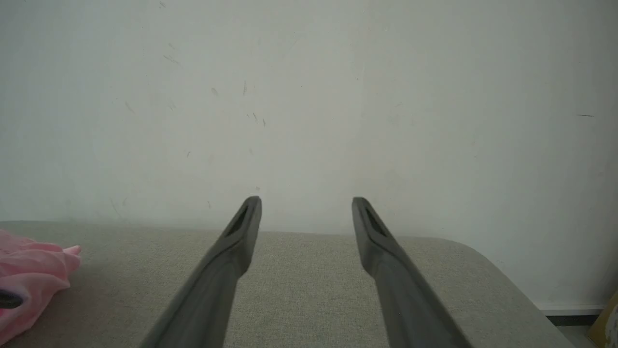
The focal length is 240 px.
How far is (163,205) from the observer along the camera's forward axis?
1.941 feet

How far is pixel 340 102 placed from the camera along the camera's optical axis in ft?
1.569

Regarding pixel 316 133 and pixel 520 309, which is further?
pixel 316 133

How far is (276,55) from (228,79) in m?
0.109

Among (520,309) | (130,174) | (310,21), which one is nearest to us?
(520,309)

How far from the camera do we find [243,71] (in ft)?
1.540

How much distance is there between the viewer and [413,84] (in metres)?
0.456

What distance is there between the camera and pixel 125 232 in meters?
0.449

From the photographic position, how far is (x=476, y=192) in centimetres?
52.6

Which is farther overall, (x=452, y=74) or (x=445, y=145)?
(x=445, y=145)

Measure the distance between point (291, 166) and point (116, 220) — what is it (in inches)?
19.57

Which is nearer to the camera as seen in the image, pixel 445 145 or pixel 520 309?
pixel 520 309

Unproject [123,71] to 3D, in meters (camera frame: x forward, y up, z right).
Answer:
(0.485, 0.209, -0.382)

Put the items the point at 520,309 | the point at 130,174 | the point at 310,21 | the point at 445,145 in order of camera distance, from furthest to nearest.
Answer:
the point at 130,174 > the point at 445,145 > the point at 310,21 > the point at 520,309

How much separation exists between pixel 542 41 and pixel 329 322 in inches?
23.47

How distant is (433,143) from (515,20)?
0.256 m

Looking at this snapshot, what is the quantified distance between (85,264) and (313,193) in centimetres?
41.3

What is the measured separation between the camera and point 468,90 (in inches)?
17.84

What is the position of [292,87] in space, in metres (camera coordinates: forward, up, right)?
(0.474, 0.168, -0.029)

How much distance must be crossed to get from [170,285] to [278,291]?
0.466 ft

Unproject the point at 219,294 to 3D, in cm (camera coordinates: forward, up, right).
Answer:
(7.1, -3.7, -2.6)

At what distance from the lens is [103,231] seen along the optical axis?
44.7cm

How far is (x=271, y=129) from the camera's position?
50.7cm
